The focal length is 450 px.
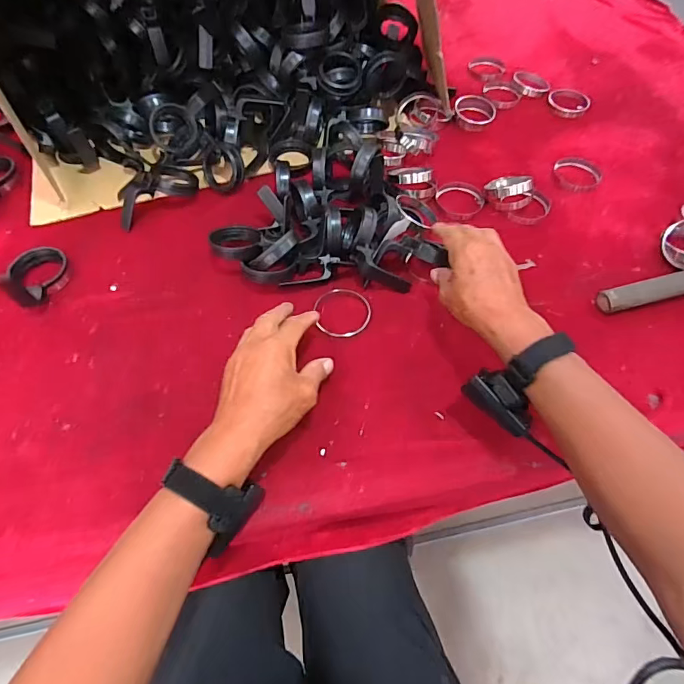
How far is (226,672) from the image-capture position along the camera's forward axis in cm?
45.3

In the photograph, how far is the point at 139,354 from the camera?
528 mm

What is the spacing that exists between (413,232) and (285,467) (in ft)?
1.118

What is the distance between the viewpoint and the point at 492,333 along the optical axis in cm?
42.7

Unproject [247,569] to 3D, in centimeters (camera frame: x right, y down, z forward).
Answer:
(-9.9, 23.7, 49.0)

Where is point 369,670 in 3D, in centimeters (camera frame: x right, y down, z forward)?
(2.7, 31.8, 46.1)

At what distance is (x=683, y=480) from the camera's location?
302mm

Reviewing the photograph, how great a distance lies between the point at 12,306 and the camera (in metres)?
0.555

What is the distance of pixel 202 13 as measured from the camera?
649mm

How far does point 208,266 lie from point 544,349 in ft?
1.384

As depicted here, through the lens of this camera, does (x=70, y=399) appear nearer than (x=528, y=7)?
Yes

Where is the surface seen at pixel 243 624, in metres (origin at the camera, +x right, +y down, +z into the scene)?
(-0.099, 0.282, 0.472)

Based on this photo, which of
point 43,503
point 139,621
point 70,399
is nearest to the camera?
point 139,621

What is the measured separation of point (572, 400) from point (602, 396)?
0.022 m

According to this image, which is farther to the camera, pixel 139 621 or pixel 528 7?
pixel 528 7

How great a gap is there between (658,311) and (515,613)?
725 millimetres

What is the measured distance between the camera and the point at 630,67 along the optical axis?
784 millimetres

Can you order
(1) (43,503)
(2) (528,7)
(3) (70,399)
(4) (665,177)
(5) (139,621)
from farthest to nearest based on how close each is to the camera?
(2) (528,7) > (4) (665,177) > (3) (70,399) > (1) (43,503) > (5) (139,621)

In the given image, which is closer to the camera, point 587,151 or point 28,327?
point 28,327

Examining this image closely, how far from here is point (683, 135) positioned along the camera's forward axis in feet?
2.219

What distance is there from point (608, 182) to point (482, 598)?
844 mm

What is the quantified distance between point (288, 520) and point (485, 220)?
1.525 feet

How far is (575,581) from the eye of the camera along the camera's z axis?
2.968ft
